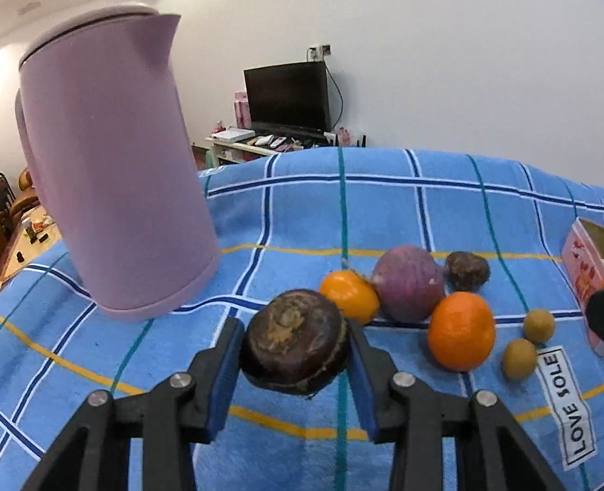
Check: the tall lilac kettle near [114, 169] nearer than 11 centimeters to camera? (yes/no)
No.
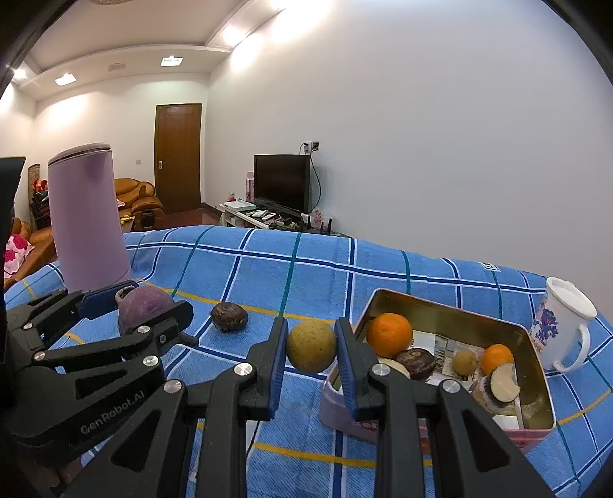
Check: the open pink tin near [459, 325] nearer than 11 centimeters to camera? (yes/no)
No.
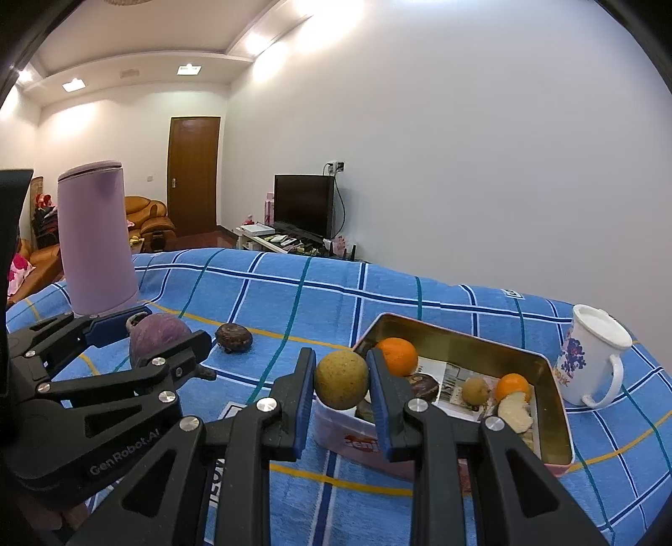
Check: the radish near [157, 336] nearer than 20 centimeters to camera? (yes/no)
Yes.
